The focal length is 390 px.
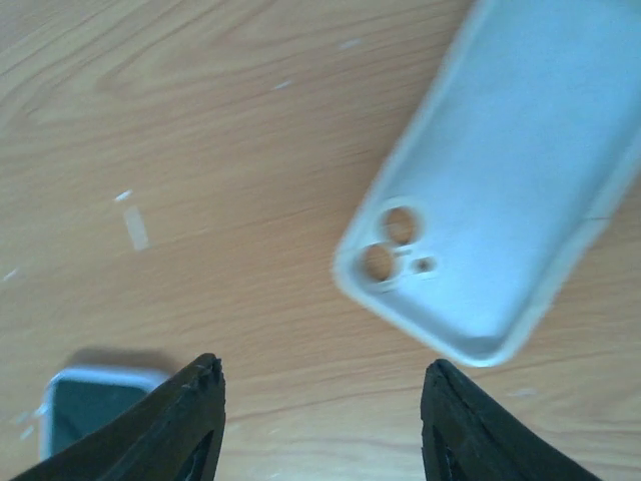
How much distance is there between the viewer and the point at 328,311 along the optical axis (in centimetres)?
17.3

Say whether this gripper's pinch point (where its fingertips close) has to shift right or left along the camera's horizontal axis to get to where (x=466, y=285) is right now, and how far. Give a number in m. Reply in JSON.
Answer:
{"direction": "right", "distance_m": 0.056}

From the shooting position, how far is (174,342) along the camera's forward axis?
194 mm

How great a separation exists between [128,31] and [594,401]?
275 millimetres

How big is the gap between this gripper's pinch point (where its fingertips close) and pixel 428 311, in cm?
7.5

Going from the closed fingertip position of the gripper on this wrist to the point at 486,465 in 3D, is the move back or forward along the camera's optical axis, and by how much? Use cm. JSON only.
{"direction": "back", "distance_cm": 3.3}

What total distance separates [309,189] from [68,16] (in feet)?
0.582

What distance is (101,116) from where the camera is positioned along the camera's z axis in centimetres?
21.1

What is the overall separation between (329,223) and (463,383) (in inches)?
4.15

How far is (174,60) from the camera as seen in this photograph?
0.199m

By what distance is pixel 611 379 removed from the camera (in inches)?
5.64

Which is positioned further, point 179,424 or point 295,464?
point 295,464

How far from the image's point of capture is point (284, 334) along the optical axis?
178mm

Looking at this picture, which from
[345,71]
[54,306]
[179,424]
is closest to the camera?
[179,424]

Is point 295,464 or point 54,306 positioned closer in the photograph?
point 295,464

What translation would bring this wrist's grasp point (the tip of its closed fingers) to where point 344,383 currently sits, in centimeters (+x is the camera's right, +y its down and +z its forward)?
(0.9, 3.0, 7.5)

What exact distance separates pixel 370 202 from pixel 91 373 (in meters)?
0.162

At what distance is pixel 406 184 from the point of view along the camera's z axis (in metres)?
0.162

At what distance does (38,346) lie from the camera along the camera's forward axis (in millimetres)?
218

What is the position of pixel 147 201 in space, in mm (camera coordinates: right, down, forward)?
(-89, -19, 201)

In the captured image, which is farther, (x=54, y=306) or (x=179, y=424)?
(x=54, y=306)

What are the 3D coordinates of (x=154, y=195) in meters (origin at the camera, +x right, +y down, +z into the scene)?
(-0.084, -0.022, 0.200)

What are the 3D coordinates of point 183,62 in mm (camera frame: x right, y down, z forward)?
(-69, -89, 197)

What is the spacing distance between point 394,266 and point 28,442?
22.7 cm

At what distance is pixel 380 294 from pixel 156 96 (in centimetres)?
15.1

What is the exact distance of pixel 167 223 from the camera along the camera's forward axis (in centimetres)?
19.7

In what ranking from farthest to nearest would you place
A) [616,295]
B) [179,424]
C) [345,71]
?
[345,71] → [616,295] → [179,424]
